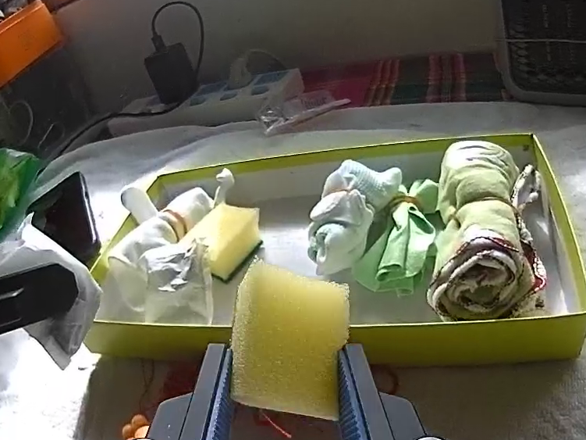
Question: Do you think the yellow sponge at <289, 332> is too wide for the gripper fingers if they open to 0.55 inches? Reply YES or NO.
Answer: YES

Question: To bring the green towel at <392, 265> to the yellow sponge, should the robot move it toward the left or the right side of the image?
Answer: left

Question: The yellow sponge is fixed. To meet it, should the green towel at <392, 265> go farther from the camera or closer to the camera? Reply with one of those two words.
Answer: closer

